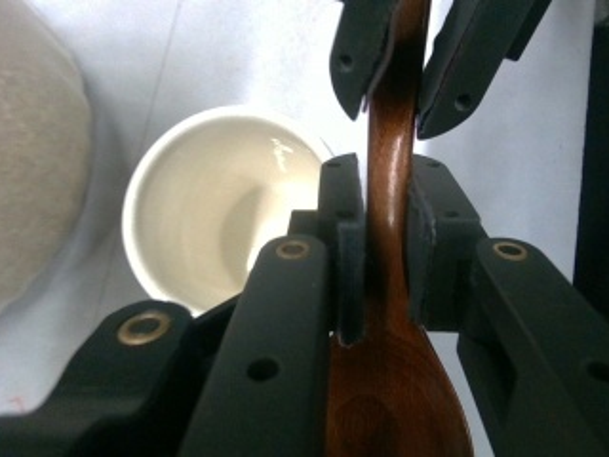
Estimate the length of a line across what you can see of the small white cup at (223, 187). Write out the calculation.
True span ~ 6.1 cm
Endpoints: (139, 283), (284, 119)
Span in pixels = sqrt((284 - 139)**2 + (283 - 119)**2) = 219 px
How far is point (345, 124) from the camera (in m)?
0.192
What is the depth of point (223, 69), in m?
0.199
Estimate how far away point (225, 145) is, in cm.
13.5
